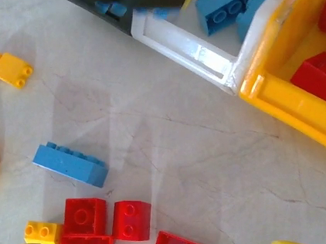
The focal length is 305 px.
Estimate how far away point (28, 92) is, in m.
0.35
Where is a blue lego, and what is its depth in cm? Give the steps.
Pixel: (69, 164)
Opposite edges: (36, 150), (106, 176)
Size in the image = sqrt((106 - 36)^2 + (176 - 150)^2) = 75 px
Physical size: about 7.0 cm
Depth = focal length * physical size / size in the image = 305 * 7.0 / 75 = 28.5 cm
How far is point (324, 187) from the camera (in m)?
0.23
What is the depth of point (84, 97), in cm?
32.7
